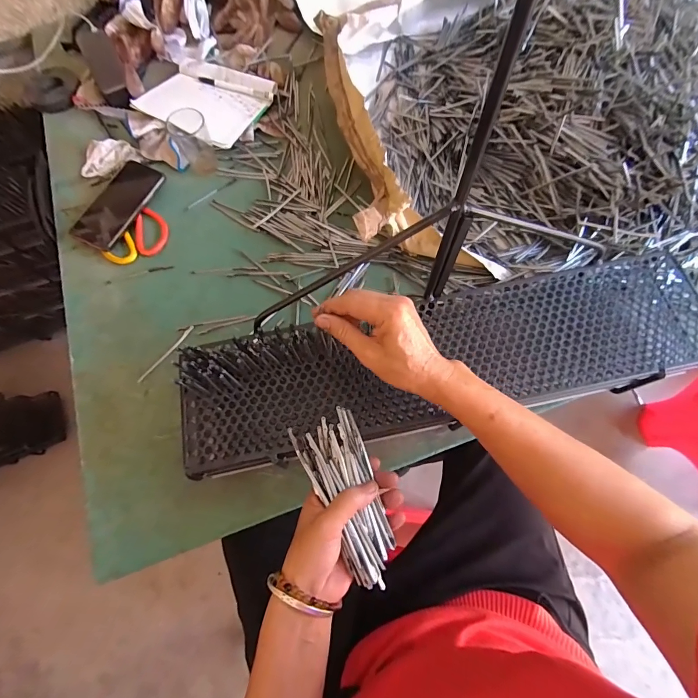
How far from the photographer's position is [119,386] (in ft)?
1.637

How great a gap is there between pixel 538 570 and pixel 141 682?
1086mm

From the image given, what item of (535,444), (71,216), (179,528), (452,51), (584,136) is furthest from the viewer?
(452,51)

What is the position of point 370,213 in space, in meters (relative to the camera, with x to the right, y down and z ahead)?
(0.028, -0.176, 0.463)

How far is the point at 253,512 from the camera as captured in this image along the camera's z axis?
438 millimetres

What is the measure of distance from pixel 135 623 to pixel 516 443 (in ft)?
3.822

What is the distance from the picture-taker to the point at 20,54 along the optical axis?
2.653 feet

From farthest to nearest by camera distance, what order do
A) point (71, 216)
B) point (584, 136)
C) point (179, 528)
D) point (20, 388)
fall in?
point (20, 388)
point (71, 216)
point (584, 136)
point (179, 528)

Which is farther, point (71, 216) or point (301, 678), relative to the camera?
point (71, 216)

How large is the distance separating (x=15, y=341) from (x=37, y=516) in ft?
1.966

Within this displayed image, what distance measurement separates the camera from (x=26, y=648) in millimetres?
910

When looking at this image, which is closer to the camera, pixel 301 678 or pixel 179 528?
pixel 301 678

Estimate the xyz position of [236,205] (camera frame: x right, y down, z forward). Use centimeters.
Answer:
(-18.9, -24.0, 59.6)

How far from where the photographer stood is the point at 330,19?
0.614m

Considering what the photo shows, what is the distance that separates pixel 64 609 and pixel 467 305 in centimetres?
125.4

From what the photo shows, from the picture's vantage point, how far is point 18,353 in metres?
1.258

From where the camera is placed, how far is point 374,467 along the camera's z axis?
0.351 metres

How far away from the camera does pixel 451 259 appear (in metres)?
0.357

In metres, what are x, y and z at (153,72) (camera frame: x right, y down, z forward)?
(-0.376, -0.531, 0.683)

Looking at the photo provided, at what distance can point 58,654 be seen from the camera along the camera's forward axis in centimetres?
91.6

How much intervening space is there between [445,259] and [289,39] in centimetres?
67.3

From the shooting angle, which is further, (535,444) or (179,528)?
(179,528)

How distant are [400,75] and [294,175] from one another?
11.66 inches
